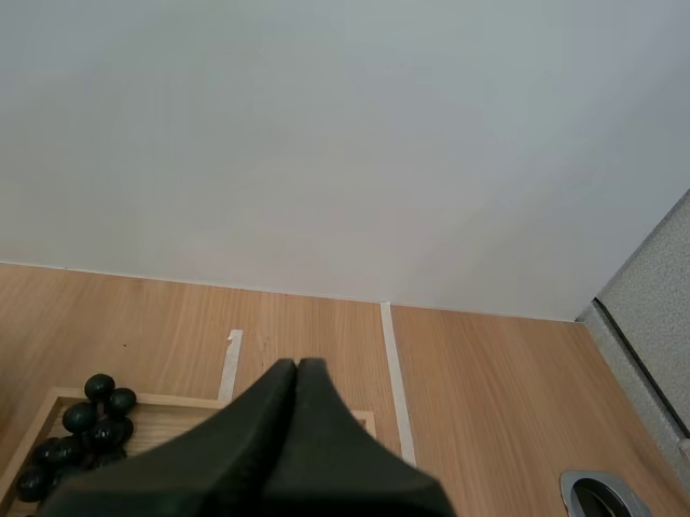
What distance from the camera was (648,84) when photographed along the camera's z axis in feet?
1.107

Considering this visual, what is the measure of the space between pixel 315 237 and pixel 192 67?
7.37 inches

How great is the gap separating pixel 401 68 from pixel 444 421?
31.5 centimetres

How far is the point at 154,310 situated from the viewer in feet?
1.390

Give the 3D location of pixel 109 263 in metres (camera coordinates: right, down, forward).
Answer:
(-0.251, 0.001, 0.437)

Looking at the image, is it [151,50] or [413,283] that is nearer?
[151,50]

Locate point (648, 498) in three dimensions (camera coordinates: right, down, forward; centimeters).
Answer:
(27.6, 21.7, 38.1)

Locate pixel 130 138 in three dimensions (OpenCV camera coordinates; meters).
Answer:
(-0.180, -0.104, 0.345)

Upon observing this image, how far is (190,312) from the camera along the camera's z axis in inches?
16.93

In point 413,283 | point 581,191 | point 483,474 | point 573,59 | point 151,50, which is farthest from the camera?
point 413,283

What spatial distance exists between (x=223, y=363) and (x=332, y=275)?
14.6cm

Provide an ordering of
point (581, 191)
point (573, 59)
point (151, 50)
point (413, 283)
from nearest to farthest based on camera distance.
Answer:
point (151, 50) → point (573, 59) → point (581, 191) → point (413, 283)

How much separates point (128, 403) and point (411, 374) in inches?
10.15

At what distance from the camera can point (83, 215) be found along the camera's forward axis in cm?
39.6

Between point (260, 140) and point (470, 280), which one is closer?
point (260, 140)

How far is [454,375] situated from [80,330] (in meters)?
0.371

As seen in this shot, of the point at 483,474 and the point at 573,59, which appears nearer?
the point at 573,59

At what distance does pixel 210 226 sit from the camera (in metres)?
0.411

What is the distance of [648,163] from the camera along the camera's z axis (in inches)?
15.30

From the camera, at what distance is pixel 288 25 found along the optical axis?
0.293 meters

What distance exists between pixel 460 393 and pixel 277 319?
204 millimetres

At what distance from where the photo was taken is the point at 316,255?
1.454 feet

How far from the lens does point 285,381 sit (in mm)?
98
